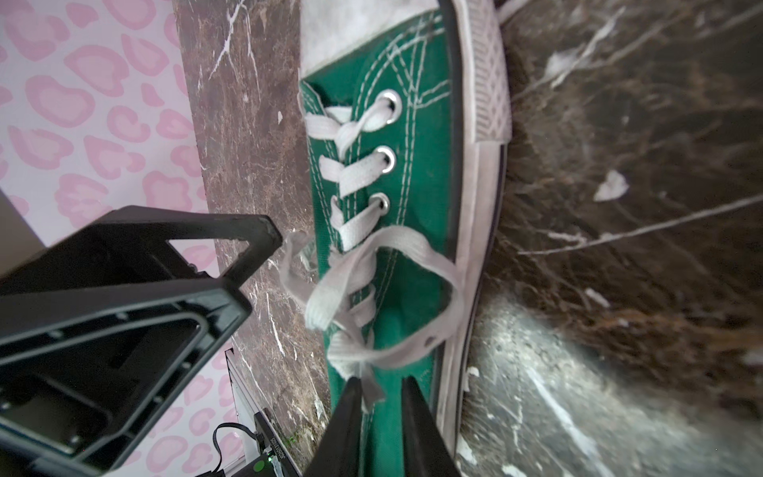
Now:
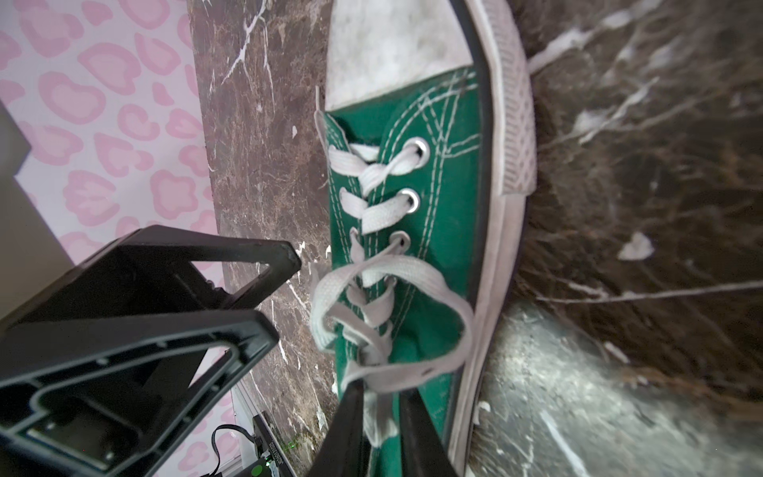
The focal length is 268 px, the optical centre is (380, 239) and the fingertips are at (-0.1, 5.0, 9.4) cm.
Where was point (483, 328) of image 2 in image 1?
[465, 286]
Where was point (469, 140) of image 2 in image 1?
[439, 86]
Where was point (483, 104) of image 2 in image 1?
[451, 48]
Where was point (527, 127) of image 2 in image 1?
[497, 72]
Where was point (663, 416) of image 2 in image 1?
[645, 356]
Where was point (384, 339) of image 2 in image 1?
[367, 304]
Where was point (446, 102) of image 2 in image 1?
[414, 49]
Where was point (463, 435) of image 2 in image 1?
[452, 401]
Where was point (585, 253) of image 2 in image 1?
[562, 200]
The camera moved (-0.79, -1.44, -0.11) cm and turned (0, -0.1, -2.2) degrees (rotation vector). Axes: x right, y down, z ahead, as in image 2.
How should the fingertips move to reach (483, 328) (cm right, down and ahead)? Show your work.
In image 1: (465, 286)
Lens distortion: small
Corrected for the turn = (465, 286) rotated by (0, 0.1, 2.2) degrees = (464, 289)
Shift in y = 289 - 328 = -39 px
Pixels from centre = 289 - 239 = 50 px
Depth = (focal length * move down - pixels from centre * move ahead) / shift = (268 * (-1.44) - 50 * (-0.11)) / (-39) = (-385.92 - (-5.5)) / (-39) = -380.42 / (-39) = 9.8 cm
Right of the camera: about 3.8 cm
Down from the camera: about 3.0 cm
Offset = (right, down, depth) - fingertips = (3.8, 3.0, 9.8) - (-0.1, 5.0, 9.4) = (3.9, -2.0, 0.4) cm
Is that point where the fingertips would close? maybe
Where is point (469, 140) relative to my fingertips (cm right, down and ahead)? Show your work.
In image 1: (439, 86)
Lens distortion: small
Corrected for the turn = (439, 86) rotated by (0, 0.1, 2.2) degrees = (445, 88)
Shift in y = 88 - 140 = -52 px
Pixels from centre = 88 - 239 = -151 px
Depth = (focal length * move down - pixels from centre * move ahead) / shift = (268 * (-1.44) - (-151) * (-0.11)) / (-52) = (-385.92 - 16.61) / (-52) = -402.53 / (-52) = 7.7 cm
Right of the camera: about 2.6 cm
Down from the camera: about -2.7 cm
Offset = (right, down, depth) - fingertips = (2.6, -2.7, 7.7) - (-0.1, 5.0, 9.4) = (2.7, -7.7, -1.7) cm
Is that point where the fingertips would close? no
